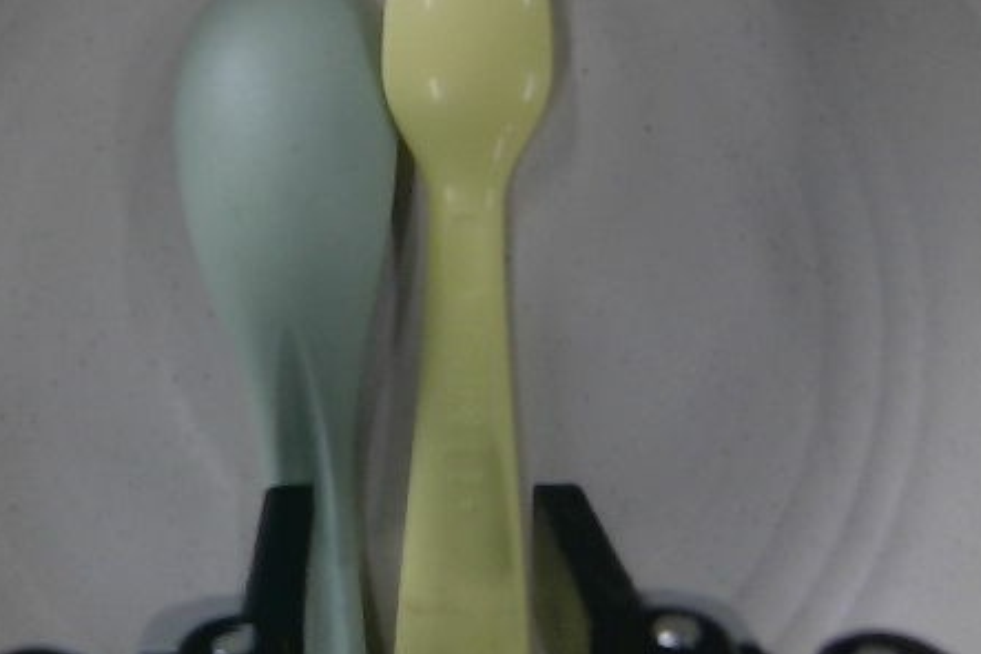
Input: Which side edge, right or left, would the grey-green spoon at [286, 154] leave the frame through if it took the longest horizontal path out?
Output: Right.
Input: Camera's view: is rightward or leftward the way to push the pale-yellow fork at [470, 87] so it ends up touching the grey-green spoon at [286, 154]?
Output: Leftward.
